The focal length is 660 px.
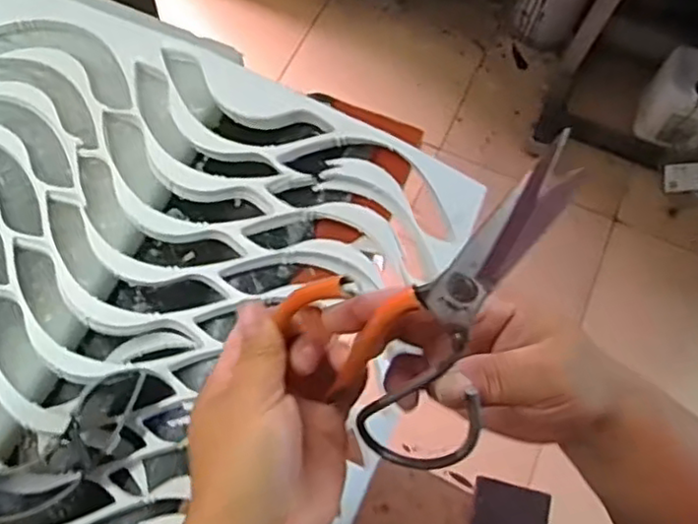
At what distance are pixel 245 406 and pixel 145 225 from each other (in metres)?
0.293

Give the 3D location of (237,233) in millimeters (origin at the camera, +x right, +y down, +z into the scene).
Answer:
(-94, -24, 553)

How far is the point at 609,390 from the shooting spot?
33.5 centimetres

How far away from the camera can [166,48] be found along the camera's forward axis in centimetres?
59.6

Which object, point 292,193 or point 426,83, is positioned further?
point 426,83

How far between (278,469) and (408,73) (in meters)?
1.749

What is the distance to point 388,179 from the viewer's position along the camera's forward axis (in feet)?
1.929

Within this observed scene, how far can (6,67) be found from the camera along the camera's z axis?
23.31 inches

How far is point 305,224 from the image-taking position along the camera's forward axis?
571 mm

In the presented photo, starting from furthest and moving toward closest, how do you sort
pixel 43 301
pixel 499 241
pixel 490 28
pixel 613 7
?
pixel 490 28
pixel 613 7
pixel 43 301
pixel 499 241

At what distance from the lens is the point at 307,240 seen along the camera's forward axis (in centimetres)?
57.0

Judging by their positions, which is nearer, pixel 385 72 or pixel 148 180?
pixel 148 180

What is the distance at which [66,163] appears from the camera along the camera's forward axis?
55.6cm

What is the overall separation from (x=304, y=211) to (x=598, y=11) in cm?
145.8

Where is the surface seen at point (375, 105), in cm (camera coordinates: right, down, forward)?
(7.5, -44.5, 188.0)

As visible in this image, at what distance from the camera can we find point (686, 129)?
5.660 ft

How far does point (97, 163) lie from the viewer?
22.12 inches

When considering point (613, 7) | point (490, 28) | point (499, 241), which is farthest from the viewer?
point (490, 28)

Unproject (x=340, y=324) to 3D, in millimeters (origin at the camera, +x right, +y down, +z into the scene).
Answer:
(-4, 30, 311)

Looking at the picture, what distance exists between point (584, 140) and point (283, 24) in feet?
3.369

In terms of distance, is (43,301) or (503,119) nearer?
(43,301)

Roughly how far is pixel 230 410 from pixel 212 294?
26.1 centimetres
